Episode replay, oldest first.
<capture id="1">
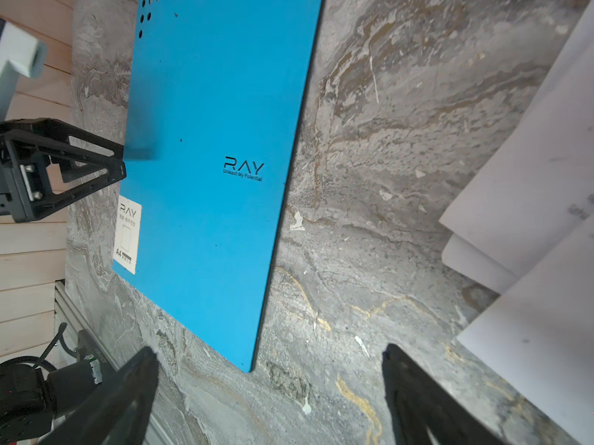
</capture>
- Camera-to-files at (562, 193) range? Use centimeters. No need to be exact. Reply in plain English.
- About 10 centimeters from the camera.
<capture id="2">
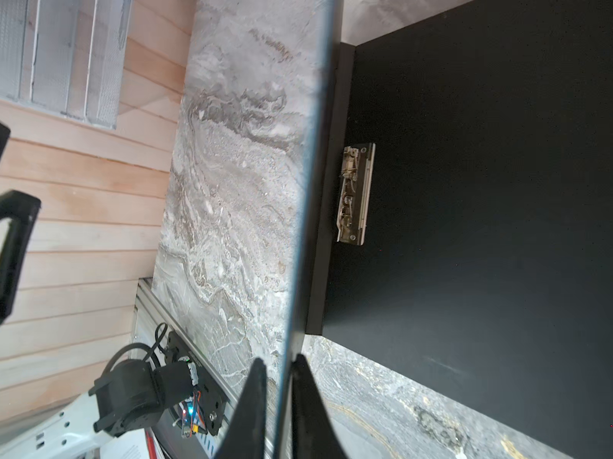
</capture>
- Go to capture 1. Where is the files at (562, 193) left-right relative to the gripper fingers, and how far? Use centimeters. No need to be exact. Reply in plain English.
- Close to 12 centimeters right.
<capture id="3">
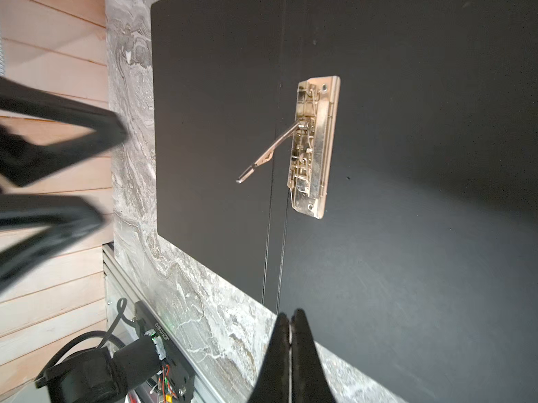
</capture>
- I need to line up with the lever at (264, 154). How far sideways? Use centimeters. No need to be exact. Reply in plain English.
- 2 centimeters left, approximately.
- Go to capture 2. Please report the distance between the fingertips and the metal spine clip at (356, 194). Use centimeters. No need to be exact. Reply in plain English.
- My estimate: 21 centimeters.
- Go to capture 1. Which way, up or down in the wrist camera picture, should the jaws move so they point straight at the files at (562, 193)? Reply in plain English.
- In the picture, up.
